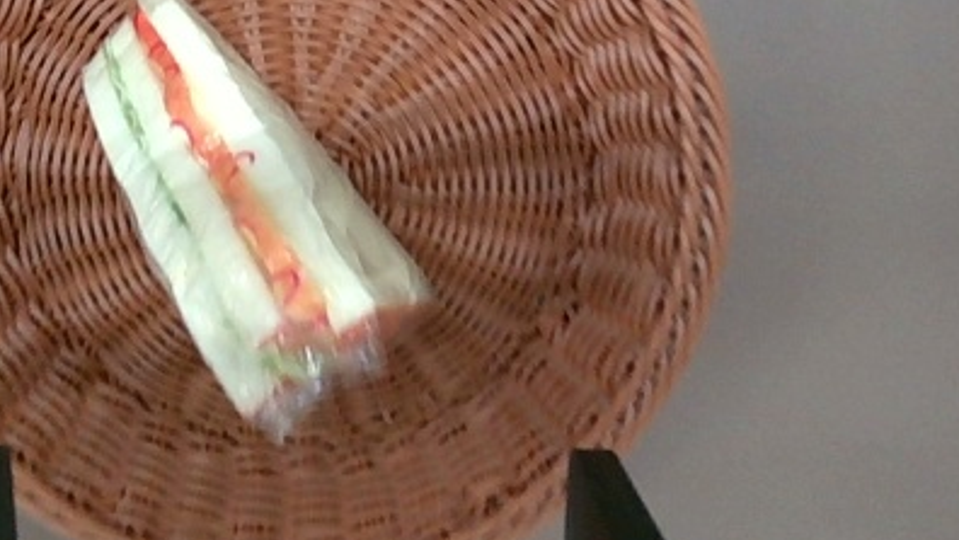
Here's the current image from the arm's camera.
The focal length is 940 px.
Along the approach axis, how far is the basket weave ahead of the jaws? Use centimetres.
19.1 cm
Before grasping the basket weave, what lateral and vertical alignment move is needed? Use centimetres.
4.9 cm to the right, then 7.8 cm up
